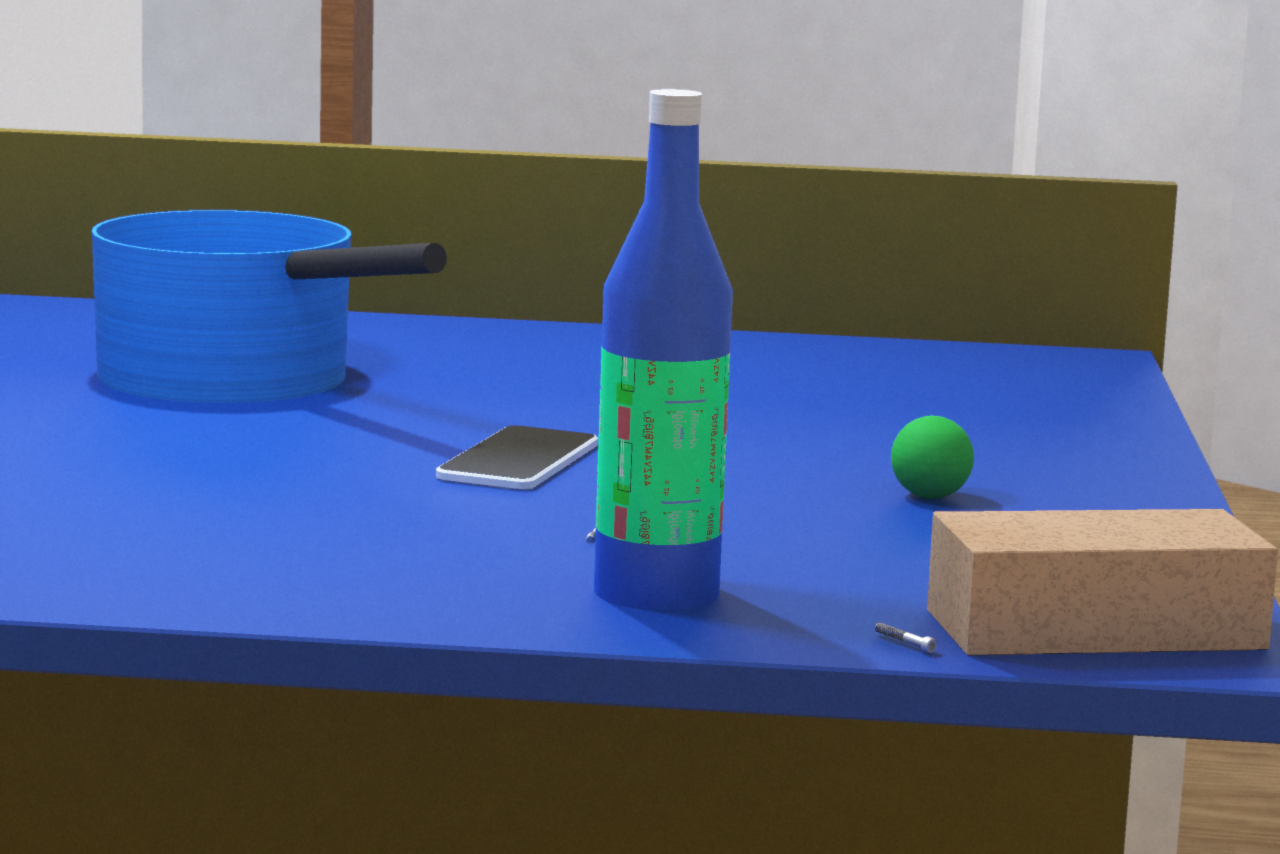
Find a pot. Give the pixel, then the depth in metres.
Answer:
(231, 302), 2.139 metres

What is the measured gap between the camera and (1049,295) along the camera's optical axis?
97.21 inches

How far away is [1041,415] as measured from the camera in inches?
87.25

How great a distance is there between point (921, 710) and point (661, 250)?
0.992ft

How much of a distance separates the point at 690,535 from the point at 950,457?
31.2cm

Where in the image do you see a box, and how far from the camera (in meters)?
[1100, 581], 1.620 meters

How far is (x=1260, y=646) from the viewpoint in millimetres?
1646

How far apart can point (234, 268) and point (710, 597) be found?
0.60 m

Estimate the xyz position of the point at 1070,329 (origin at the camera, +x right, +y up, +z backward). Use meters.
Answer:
(0.374, 0.085, -2.475)

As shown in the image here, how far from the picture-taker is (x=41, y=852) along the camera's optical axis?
2658mm

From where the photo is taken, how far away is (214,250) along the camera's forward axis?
2323 millimetres

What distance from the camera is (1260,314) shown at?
5172 mm

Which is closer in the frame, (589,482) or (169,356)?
(589,482)

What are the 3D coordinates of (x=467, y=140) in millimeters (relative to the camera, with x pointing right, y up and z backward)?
(-392, 651, -6473)

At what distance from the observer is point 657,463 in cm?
166.1

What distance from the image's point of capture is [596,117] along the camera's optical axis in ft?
20.33

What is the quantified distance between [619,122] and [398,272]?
13.572 ft

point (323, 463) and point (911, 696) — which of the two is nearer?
point (911, 696)

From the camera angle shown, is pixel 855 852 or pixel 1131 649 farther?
pixel 855 852
